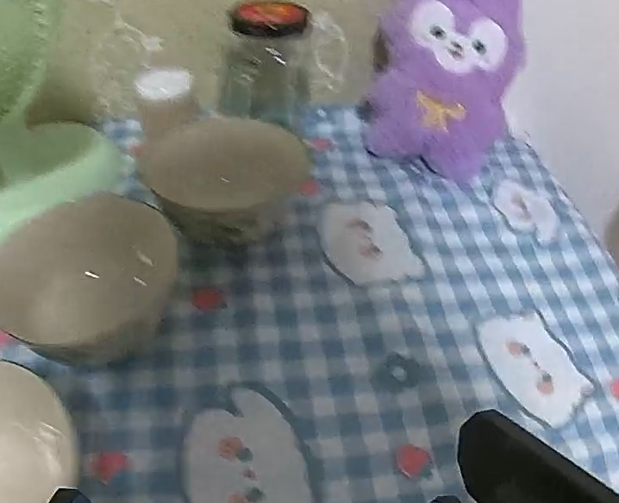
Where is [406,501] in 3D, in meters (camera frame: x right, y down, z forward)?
(0.060, 0.144, 0.284)

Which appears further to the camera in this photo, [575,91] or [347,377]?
[575,91]

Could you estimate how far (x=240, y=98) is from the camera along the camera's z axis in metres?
0.454

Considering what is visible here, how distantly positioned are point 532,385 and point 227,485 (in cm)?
22.6

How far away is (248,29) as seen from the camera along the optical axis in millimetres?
422

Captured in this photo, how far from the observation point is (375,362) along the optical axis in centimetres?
35.2

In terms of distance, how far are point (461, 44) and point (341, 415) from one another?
34.7 centimetres

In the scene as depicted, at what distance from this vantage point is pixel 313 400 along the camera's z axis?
328 millimetres

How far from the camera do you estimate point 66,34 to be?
0.464 m

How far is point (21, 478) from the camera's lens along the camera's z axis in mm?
243

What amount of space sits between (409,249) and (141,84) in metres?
0.284

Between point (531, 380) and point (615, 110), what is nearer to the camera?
point (531, 380)

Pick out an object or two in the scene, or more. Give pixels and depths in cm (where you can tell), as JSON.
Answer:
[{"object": "glass jar", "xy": [270, 57]}, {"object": "purple plush", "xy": [449, 73], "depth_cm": 46.0}, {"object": "small white-lidded cup", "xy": [164, 96], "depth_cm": 46.1}]

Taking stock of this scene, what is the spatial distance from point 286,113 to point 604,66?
429mm

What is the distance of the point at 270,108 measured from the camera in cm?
46.7

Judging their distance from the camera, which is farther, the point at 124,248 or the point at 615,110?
the point at 615,110

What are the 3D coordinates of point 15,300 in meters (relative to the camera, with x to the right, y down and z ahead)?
(-0.184, 0.025, 0.296)

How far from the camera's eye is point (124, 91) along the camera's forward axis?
527mm
